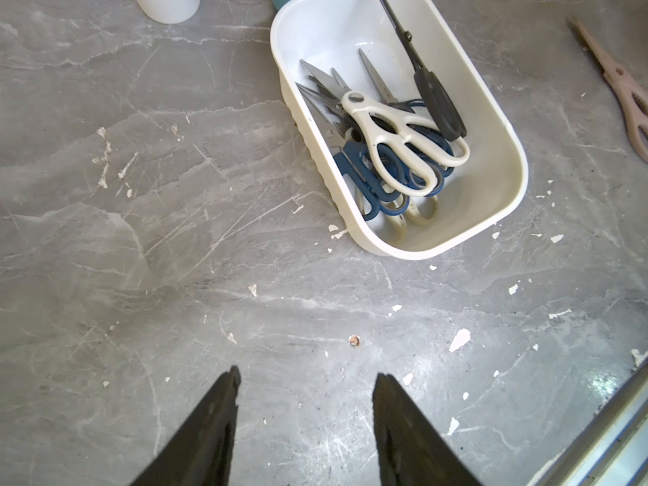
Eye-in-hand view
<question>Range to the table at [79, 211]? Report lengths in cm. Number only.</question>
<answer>23.1</answer>
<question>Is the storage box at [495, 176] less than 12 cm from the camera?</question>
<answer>no</answer>
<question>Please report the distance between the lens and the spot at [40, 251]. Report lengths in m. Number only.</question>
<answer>0.219</answer>
